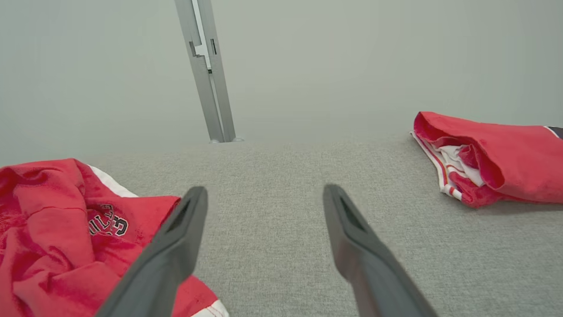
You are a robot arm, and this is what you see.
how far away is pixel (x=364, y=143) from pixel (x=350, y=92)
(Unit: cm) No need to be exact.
About 35 centimeters, straight-line.

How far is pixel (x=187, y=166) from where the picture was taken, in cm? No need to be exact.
Approximately 41 centimeters.

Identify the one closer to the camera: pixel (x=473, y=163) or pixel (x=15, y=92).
It's pixel (x=473, y=163).

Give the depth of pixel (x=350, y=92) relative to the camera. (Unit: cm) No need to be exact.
The depth is 75 centimeters.

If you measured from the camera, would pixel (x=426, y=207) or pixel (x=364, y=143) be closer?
Pixel (x=426, y=207) is the nearer one.

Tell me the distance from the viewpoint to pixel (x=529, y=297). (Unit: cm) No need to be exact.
Approximately 20 centimeters.

